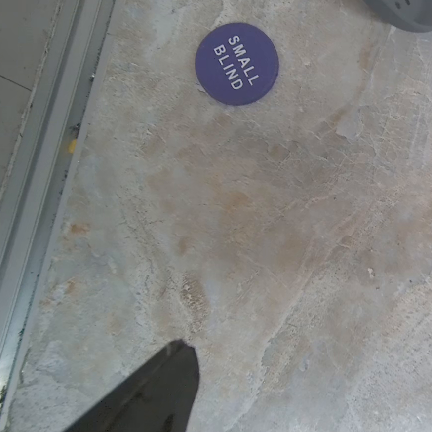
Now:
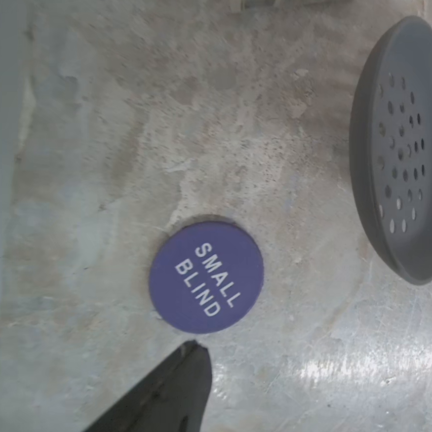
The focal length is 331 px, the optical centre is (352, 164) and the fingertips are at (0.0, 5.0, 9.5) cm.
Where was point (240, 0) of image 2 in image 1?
out of view
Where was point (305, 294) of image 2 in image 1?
[313, 92]
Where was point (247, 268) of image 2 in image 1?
[265, 58]
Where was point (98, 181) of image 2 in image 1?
out of view
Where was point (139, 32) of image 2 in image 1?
out of view
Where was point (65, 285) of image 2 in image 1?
[144, 58]
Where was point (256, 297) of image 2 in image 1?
[271, 85]
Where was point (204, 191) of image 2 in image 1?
[239, 6]
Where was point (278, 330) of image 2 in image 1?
[289, 117]
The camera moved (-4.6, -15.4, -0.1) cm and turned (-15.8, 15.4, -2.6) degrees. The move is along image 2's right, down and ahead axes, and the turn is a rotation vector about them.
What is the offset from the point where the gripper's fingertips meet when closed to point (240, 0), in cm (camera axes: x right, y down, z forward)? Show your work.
Match in image 1: out of view, so can't triangulate
Estimated depth ≈ 13.4 cm
Right of the camera ≈ -4.5 cm
Down from the camera ≈ -6.2 cm
From the fingertips = (right, down, depth) - fingertips = (-4.5, -6.2, 13.4) - (0.0, 5.0, 9.5) = (-4.5, -11.2, 3.9) cm
Is that point where the fingertips would close? no
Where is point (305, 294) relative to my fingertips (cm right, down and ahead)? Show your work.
Match in image 1: (313, 92)
Lens distortion: small
With the camera's turn undone = (313, 92) rotated by (15.8, -15.4, 2.6) degrees = (213, -28)
Parallax in y = -28 - 294 = -322 px
Pixels from centre = -28 - 164 = -192 px
Depth = (focal length · move down - pixels from centre · move ahead) / parallax = (331 · (-15.4) - (-192) · (-0.1)) / (-322) = (-5097.4 - 19.2) / (-322) = -5116.6 / (-322) = 15.9 cm
Right of the camera ≈ -2.2 cm
Down from the camera ≈ 5.8 cm
From the fingertips = (right, down, depth) - fingertips = (-2.2, 5.8, 15.9) - (0.0, 5.0, 9.5) = (-2.2, 0.8, 6.4) cm
Is that point where the fingertips would close? no
